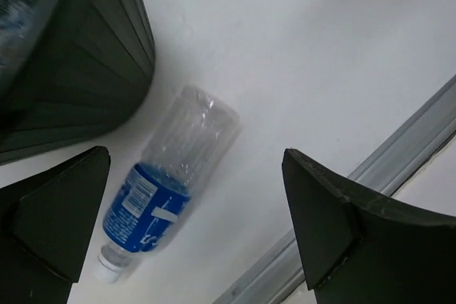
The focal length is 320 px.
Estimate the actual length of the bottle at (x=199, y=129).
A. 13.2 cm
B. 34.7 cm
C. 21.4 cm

C. 21.4 cm

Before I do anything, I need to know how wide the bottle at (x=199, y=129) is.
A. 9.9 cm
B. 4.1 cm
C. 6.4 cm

C. 6.4 cm

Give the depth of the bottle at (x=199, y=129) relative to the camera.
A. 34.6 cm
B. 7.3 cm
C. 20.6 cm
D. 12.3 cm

A. 34.6 cm

